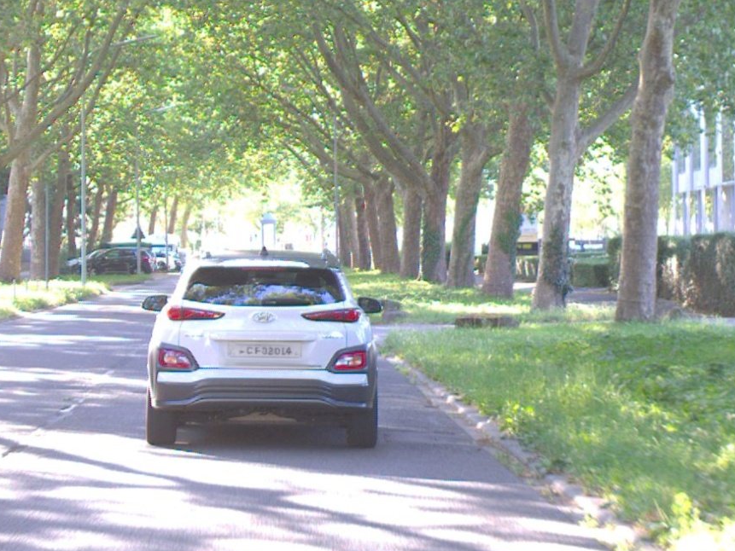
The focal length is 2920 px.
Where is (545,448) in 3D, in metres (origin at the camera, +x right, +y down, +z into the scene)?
(1.40, 1.36, 23.15)

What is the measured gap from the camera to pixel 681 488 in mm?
17263

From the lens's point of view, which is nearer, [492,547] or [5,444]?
[492,547]

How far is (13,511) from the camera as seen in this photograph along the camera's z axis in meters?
17.1

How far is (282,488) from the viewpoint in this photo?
1907 cm

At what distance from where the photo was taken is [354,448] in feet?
75.2

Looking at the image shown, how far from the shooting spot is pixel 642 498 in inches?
684

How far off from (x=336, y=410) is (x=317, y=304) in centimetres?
81

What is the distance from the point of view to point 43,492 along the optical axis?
1860 centimetres

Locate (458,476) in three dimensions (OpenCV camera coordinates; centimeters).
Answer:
(64, 140, 2060)

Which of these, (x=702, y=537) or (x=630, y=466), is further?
(x=630, y=466)

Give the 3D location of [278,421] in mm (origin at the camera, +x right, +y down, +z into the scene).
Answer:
(-690, 1130, 22678)

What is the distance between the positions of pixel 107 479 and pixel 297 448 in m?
3.47

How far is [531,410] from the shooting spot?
26.1 m

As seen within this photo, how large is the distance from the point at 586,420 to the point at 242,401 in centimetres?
348

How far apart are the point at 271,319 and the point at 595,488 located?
365 cm

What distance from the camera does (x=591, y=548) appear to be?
1538 centimetres

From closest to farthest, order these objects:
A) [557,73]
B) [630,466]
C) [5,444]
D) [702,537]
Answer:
[702,537], [630,466], [5,444], [557,73]

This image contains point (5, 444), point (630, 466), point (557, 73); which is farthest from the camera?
point (557, 73)

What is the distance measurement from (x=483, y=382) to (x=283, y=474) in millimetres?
11630

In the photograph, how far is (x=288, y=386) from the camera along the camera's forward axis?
71.6ft

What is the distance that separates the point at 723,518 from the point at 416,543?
1973 millimetres

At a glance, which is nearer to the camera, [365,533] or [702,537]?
[702,537]
